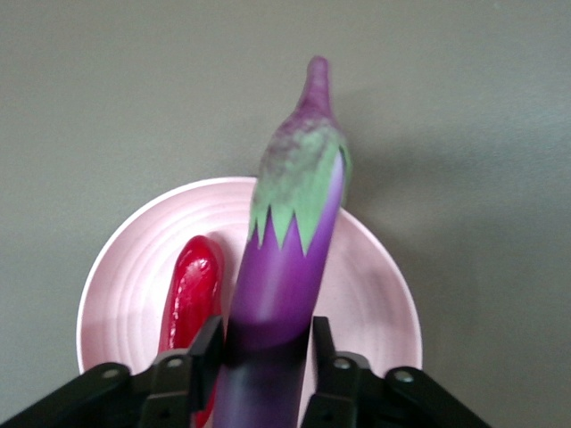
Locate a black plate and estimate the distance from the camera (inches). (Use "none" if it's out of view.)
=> none
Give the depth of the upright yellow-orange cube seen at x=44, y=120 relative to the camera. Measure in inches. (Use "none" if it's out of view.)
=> none
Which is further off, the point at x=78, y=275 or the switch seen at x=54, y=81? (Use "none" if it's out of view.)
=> none
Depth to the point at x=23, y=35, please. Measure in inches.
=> 8.7 inches
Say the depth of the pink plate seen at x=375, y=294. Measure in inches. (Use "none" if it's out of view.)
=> 7.7 inches
